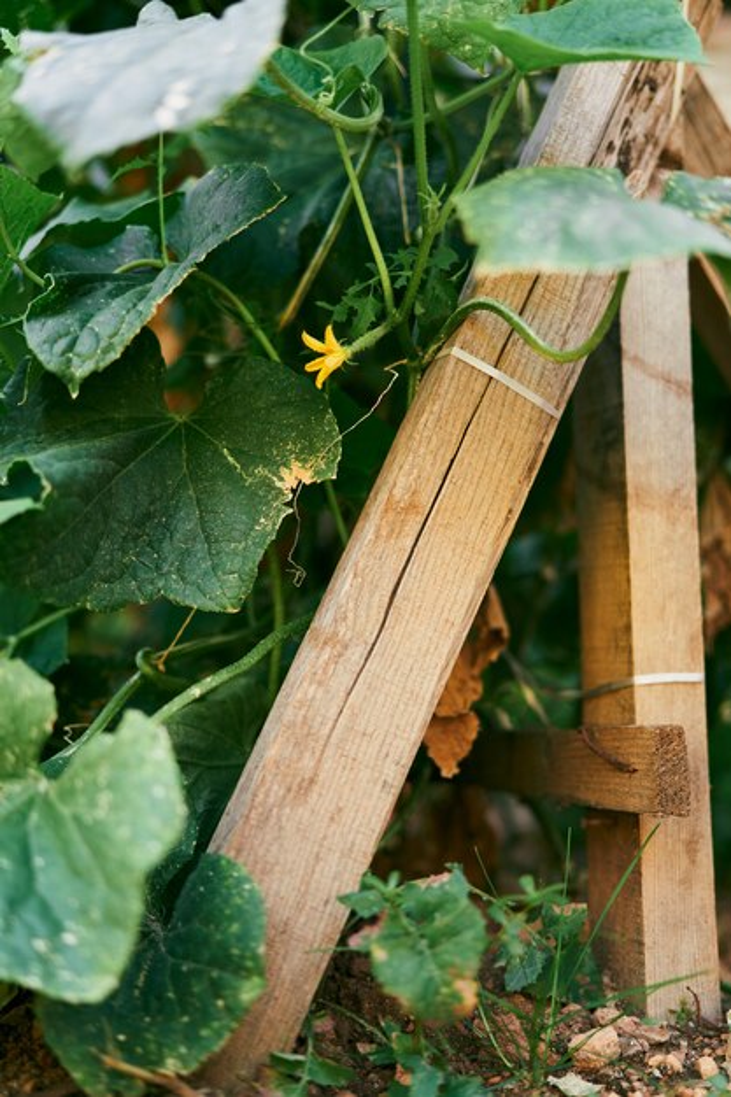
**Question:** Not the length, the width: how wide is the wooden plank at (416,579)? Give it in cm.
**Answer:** Approx. 7 cm.

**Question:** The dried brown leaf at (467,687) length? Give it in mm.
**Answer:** Approx. 121 mm.

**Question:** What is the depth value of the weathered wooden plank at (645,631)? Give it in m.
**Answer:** Approx. 1.02 m.

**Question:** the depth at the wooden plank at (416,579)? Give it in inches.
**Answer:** Approx. 36 in.

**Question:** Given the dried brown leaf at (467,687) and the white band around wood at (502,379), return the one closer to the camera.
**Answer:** The white band around wood.

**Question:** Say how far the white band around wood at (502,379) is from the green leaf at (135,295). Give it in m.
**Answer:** Approx. 0.20 m.

